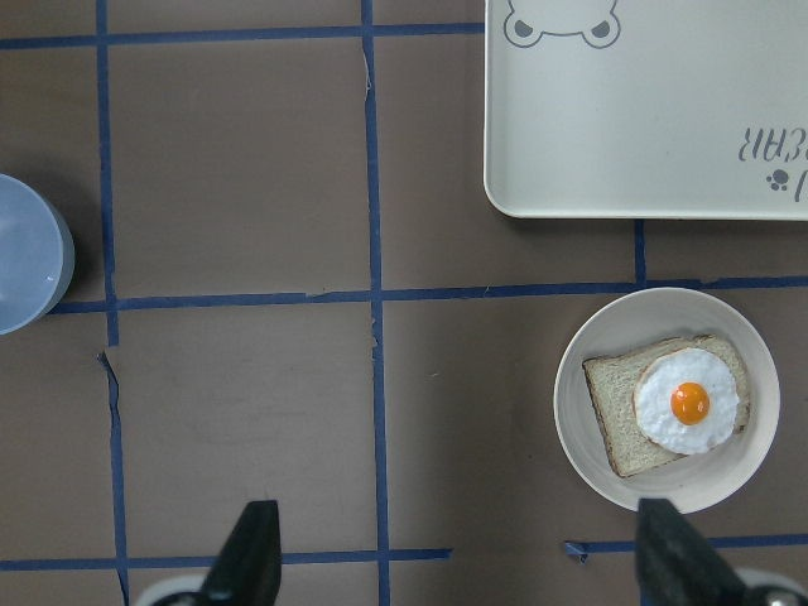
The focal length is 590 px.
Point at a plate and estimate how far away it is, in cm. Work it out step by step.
Location: (647, 316)
Endpoints: (554, 400), (779, 400)
Apparent size = 779 - 554 = 225 px
Physical size ≈ 19.4 cm
Depth = focal length · physical size / apparent size = 590 · 19.4 / 225 = 50.9 cm
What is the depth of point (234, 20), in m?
0.524
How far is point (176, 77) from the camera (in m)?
0.524
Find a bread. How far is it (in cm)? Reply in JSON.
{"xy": [612, 378], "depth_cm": 51.1}
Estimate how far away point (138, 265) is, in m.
0.527
